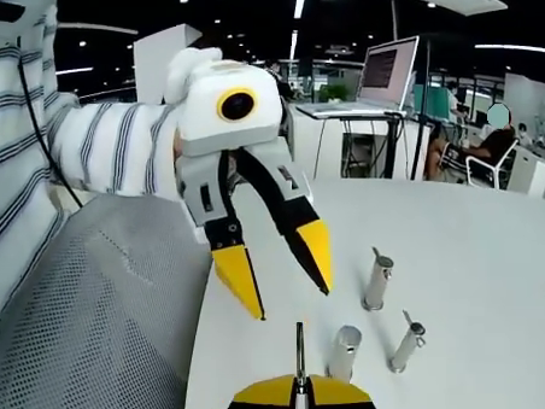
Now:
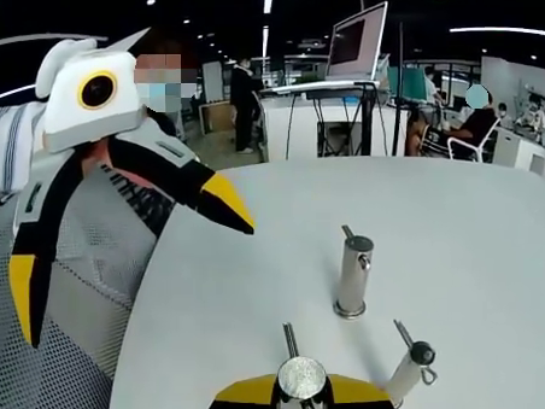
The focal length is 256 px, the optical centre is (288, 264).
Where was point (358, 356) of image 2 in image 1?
[377, 337]
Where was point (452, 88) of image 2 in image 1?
[475, 103]
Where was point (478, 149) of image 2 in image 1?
[495, 168]
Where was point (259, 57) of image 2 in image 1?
[287, 59]
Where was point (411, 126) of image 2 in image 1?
[432, 142]
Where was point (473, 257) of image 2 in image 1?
[467, 275]
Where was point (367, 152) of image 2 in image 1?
[390, 171]
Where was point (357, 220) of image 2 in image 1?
[382, 237]
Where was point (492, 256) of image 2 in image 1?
[484, 275]
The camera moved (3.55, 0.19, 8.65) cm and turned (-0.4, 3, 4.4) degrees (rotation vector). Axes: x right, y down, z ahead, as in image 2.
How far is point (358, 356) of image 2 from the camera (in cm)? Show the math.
Match in image 1: (377, 337)
Lens distortion: too large to triangulate
Estimated depth ~ 16.9 cm
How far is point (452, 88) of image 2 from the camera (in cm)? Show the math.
Match in image 1: (475, 103)
Lens distortion: too large to triangulate
Estimated depth ~ 340.2 cm
